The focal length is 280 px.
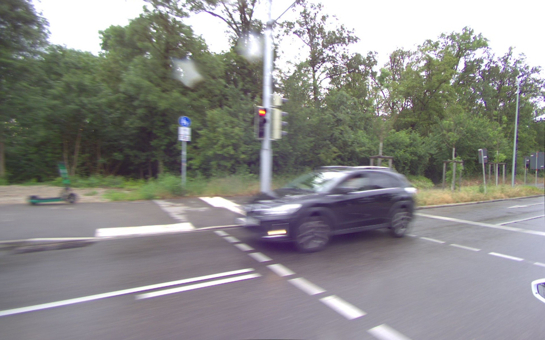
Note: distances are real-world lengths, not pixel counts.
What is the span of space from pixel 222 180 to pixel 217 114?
3739 mm

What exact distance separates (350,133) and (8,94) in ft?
63.6

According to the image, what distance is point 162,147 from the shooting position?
16.2m

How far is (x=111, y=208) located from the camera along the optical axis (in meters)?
8.29

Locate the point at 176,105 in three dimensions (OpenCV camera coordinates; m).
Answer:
(-5.17, -3.38, 14.74)

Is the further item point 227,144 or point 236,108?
point 236,108

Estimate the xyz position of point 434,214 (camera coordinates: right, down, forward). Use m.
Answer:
(5.42, 1.39, 9.45)

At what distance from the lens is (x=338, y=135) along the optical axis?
1993cm

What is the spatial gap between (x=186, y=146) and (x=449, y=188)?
14.0 m

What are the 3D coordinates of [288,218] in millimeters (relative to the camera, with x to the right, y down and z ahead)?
(270, 885, 5544)

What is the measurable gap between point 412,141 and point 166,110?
20857 mm

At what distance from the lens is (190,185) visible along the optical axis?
1180 centimetres

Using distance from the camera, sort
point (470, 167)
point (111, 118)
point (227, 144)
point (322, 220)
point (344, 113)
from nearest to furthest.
point (322, 220) → point (227, 144) → point (111, 118) → point (344, 113) → point (470, 167)

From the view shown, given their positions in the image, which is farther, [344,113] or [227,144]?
[344,113]

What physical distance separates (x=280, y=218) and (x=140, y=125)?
14.2m

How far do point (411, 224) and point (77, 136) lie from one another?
1637 cm

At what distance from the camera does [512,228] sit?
738 cm

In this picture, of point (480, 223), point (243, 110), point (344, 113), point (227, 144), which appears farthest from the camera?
point (344, 113)

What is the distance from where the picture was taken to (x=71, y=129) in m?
15.6

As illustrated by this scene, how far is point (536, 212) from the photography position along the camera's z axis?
1018cm

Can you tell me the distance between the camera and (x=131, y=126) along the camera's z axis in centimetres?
1676

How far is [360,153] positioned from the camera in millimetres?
20770

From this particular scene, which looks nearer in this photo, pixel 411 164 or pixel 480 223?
pixel 480 223
